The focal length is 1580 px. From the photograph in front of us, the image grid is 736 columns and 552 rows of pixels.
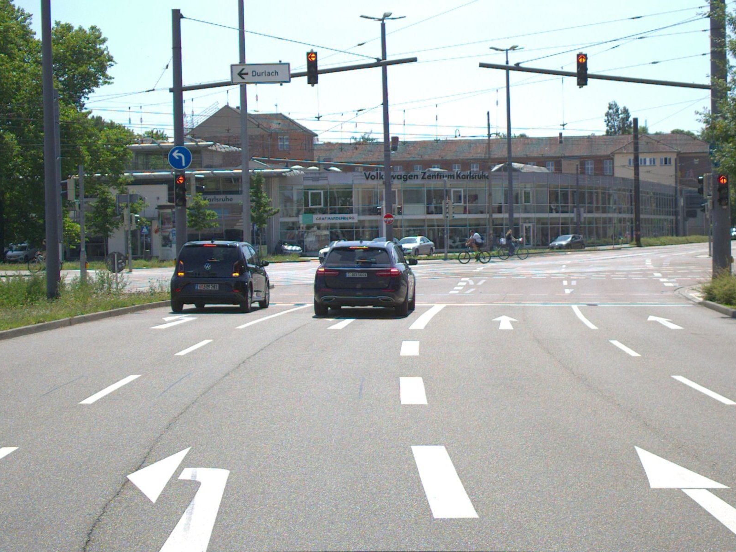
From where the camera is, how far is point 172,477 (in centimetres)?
1031

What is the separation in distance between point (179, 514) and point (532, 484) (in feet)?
7.83

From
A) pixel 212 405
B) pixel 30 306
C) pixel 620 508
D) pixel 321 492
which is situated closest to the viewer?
pixel 620 508

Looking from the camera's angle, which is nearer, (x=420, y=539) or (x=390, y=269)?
(x=420, y=539)

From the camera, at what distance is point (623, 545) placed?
8032 mm

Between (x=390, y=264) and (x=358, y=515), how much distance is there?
70.1ft

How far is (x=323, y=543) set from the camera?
812 centimetres

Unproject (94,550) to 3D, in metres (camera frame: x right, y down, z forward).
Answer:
(-1.37, 1.37, 7.94)

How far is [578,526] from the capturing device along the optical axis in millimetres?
8650

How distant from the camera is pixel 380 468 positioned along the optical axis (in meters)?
10.8

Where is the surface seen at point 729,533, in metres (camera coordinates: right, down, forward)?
(1.93, 1.37, 8.38)

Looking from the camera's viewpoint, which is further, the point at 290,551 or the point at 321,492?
the point at 321,492

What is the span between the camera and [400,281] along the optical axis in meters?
30.3

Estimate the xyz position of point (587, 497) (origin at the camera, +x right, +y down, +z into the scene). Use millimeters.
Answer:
(1326, 1328, 9512)

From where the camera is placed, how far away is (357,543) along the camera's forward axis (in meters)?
8.17

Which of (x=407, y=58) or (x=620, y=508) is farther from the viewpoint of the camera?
(x=407, y=58)

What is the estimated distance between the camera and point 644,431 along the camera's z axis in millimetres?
12861

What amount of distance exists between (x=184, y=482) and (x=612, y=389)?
7.33 m

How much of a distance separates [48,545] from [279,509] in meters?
1.45

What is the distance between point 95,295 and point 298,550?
24.2 meters

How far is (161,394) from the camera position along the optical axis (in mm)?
15461

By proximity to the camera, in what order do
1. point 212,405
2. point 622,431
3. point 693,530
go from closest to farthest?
point 693,530 < point 622,431 < point 212,405

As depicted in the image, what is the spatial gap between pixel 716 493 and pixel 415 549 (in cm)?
264
